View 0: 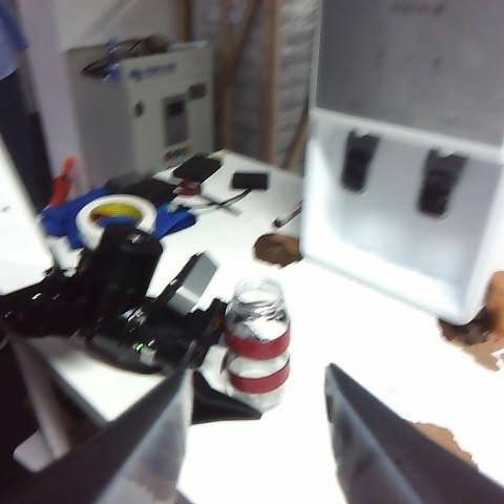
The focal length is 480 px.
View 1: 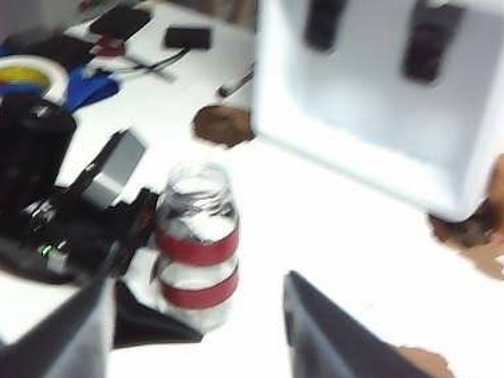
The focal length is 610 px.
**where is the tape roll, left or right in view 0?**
Left

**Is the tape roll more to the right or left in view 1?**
Left

